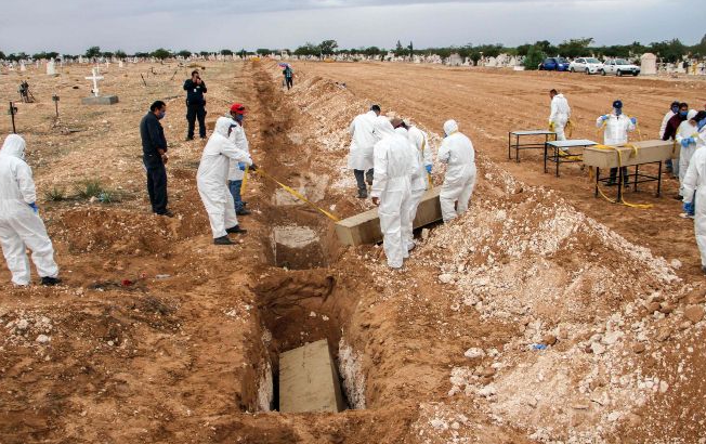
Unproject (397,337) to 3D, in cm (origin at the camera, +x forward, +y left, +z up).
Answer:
(721, -54, -139)

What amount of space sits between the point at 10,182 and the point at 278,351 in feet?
13.5

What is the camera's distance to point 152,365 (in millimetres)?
6468

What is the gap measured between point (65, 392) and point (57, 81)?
133ft

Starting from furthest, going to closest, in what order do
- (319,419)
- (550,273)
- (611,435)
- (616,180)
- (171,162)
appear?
(171,162), (616,180), (550,273), (319,419), (611,435)

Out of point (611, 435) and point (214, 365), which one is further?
point (214, 365)

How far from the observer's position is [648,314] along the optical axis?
605 centimetres

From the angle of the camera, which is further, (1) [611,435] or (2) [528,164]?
(2) [528,164]

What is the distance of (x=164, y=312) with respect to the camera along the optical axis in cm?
747

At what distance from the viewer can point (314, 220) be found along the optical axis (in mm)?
12808

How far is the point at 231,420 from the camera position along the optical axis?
18.8ft

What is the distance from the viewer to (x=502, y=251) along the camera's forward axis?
836 cm

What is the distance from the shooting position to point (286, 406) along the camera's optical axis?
7407 mm

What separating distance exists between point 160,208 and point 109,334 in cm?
423

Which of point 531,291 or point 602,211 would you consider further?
point 602,211

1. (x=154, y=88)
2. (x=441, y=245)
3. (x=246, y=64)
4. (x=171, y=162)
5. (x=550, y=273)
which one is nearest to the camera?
(x=550, y=273)

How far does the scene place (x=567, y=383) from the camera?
5552 millimetres

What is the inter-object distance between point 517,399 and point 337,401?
8.02ft

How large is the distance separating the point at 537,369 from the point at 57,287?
19.2ft

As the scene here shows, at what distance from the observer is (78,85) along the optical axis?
3734 centimetres

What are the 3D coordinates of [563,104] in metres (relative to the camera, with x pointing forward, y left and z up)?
(13.79, -4.88, 2.72)

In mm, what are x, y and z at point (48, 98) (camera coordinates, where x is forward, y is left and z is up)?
(29328, 14768, 6011)

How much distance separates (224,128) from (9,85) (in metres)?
35.4
